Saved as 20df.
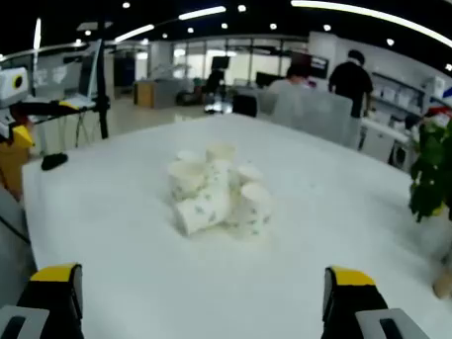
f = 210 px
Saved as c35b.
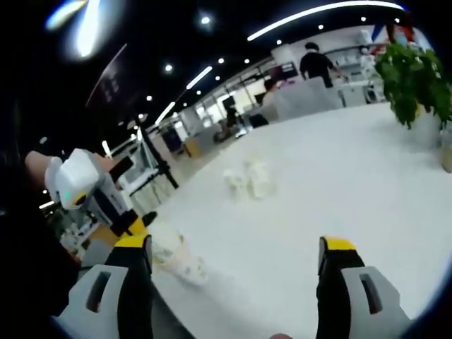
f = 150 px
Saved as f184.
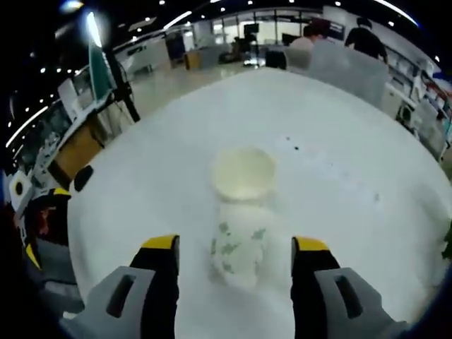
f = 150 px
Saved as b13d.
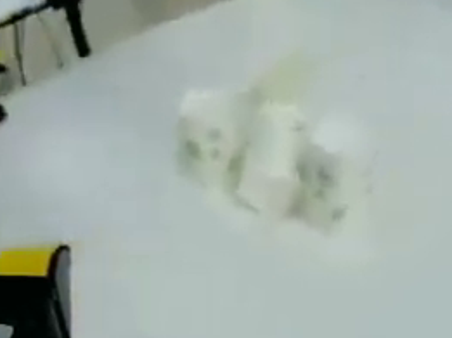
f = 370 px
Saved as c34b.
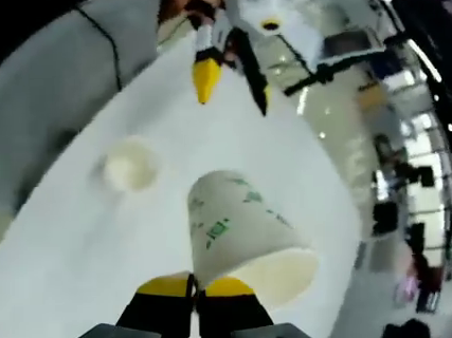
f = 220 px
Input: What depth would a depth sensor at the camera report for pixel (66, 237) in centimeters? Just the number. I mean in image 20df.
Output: 26.9
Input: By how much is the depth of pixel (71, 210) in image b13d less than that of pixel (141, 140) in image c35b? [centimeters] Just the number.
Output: 29.0
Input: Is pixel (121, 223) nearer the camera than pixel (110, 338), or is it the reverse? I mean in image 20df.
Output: pixel (110, 338)
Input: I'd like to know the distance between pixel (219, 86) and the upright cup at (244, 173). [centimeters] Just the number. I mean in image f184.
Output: 55.2
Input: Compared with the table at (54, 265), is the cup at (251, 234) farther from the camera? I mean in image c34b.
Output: No.
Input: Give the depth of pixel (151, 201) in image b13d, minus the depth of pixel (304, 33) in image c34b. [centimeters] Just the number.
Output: -30.3
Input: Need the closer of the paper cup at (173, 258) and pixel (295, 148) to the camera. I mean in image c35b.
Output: paper cup at (173, 258)
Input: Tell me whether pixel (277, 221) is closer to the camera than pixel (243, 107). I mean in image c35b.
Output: Yes.
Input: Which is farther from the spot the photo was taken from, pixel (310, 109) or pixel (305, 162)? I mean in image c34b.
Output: pixel (310, 109)
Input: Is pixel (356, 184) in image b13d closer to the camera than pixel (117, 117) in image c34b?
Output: Yes.
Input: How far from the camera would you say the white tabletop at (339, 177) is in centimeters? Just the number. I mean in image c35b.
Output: 29.5
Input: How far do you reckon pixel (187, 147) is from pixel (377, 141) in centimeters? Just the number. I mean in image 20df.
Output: 251.4
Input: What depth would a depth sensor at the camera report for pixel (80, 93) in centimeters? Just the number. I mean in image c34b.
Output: 29.8
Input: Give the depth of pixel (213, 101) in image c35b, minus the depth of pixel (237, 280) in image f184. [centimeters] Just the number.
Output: 522.2
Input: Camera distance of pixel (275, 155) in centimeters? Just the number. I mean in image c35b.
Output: 57.8
